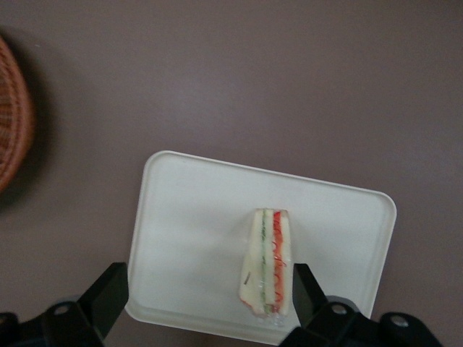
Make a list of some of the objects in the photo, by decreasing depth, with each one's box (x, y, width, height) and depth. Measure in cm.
white tray: [126, 151, 270, 194]; 42.2 cm
wrapped sandwich: [239, 208, 53, 109]; 40.6 cm
brown wicker basket: [0, 37, 33, 155]; 35.3 cm

